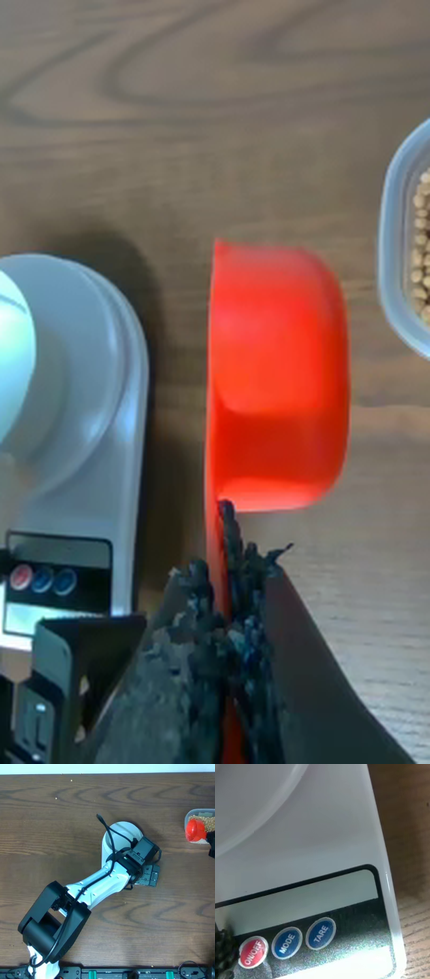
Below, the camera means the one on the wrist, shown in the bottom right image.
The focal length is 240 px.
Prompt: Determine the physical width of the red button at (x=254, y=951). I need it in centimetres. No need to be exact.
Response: I'd say 1 centimetre.

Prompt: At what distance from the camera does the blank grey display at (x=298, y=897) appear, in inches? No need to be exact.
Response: About 4 inches.

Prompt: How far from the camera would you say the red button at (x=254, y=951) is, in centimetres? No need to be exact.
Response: It's roughly 10 centimetres from the lens.

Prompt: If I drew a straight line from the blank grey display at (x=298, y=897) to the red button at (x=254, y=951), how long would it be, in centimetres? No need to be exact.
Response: 3 centimetres or so.

